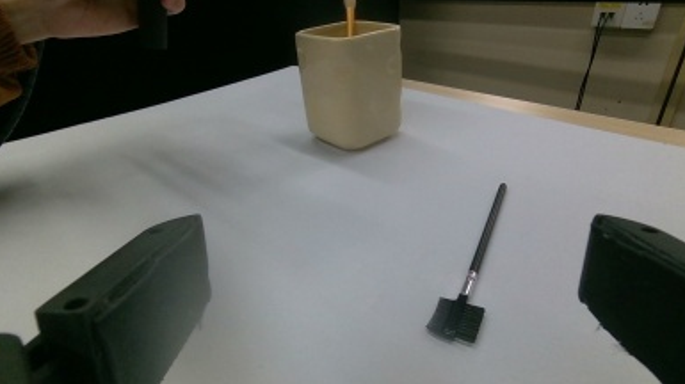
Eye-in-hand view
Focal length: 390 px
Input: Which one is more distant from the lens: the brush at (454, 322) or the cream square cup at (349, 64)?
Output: cream square cup
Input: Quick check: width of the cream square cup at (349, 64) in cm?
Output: 9.7
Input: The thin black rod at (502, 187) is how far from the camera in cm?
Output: 31.1
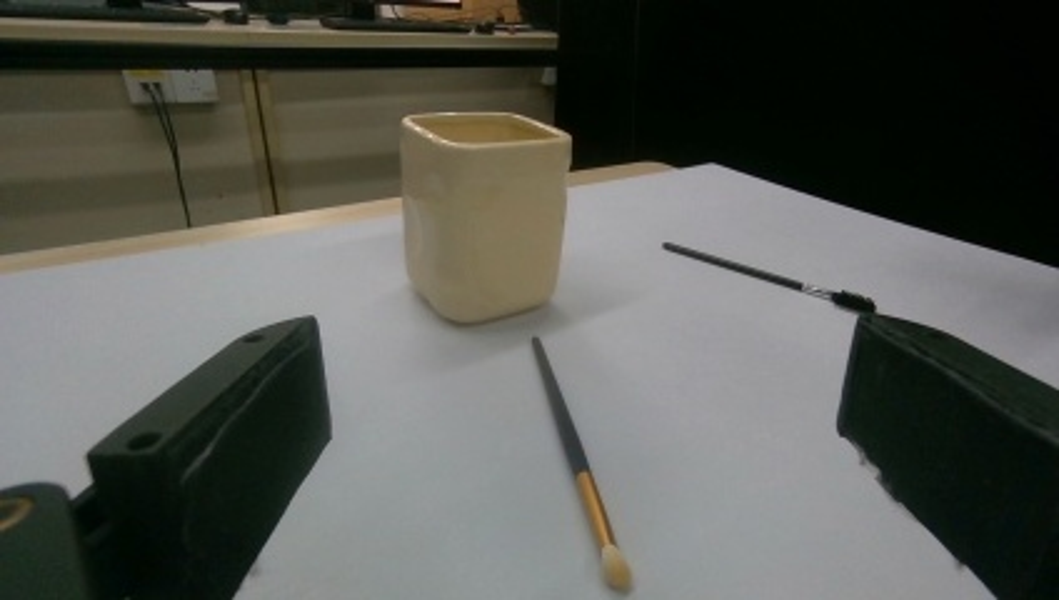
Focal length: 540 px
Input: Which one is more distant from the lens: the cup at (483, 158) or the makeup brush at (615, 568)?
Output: cup
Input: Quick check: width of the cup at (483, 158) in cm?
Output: 9.6
